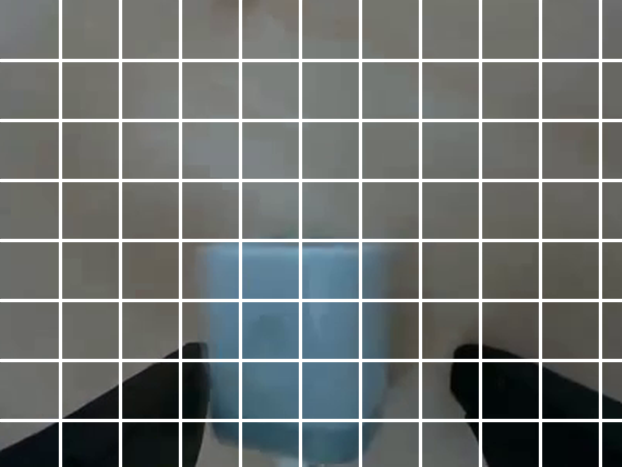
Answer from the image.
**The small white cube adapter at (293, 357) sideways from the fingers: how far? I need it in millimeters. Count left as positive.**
+10

